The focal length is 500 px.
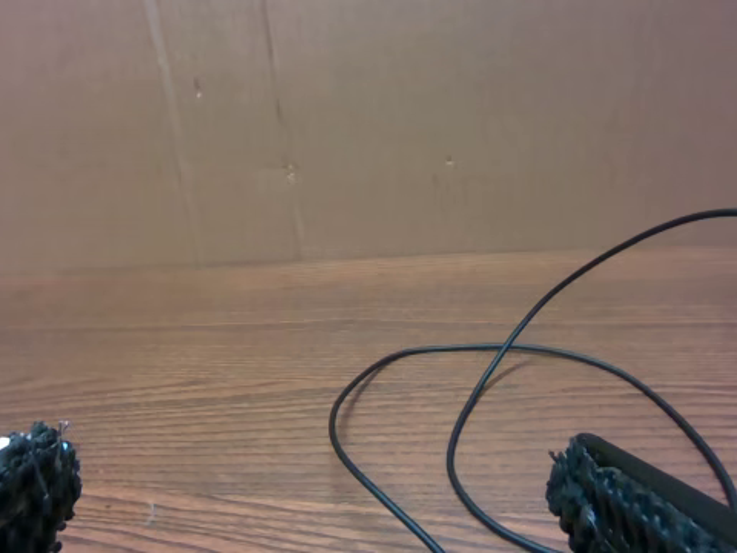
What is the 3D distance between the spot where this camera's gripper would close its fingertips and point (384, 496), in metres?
0.23

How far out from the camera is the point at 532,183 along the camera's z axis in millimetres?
582

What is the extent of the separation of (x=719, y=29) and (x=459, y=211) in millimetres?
294

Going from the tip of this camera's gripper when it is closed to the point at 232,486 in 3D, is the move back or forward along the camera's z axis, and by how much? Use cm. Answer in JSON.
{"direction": "forward", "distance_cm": 23.0}

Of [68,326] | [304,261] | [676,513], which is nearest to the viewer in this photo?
[676,513]

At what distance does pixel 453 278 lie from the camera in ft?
1.87

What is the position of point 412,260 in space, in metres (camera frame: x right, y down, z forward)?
(0.053, -0.020, 0.624)

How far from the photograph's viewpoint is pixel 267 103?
1.907 feet

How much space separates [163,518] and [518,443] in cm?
23.6

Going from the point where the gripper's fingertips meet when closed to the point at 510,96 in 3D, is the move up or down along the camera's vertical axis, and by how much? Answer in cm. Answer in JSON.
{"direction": "up", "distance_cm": 22.8}

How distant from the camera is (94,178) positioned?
646mm

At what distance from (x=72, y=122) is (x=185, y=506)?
0.54 m

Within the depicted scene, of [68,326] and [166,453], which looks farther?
[68,326]

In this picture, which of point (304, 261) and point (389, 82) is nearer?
point (389, 82)

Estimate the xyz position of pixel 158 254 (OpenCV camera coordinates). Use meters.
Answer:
(-0.296, -0.031, 0.680)

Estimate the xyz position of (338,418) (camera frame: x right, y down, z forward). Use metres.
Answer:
(-0.023, 0.108, 0.378)

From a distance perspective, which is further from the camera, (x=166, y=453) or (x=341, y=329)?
(x=341, y=329)

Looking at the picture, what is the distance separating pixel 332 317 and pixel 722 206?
1.435ft

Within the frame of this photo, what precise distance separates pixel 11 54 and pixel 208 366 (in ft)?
1.63

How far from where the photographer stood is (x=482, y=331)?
0.47m

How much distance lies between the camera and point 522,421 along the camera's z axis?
359 millimetres

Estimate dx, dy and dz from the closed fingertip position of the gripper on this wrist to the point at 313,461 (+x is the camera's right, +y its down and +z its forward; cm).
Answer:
(-2.9, 9.2, 24.5)

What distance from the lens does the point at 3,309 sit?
609mm

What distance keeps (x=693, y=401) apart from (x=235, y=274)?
494mm

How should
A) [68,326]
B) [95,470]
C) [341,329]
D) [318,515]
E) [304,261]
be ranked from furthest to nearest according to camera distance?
[304,261]
[68,326]
[341,329]
[95,470]
[318,515]

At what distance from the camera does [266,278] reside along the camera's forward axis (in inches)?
24.31

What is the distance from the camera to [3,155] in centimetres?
64.7
